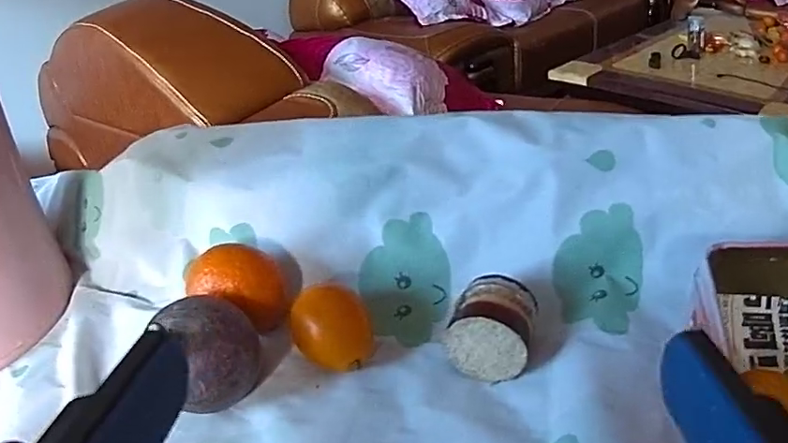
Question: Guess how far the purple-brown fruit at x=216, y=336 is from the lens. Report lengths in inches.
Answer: It's about 8.0 inches away.

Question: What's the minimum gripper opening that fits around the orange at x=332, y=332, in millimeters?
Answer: 34 millimeters, roughly.

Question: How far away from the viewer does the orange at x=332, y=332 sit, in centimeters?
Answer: Estimated at 22.8 centimeters.

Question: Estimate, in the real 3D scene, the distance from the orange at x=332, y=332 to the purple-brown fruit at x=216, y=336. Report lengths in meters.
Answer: Approximately 0.048 meters.

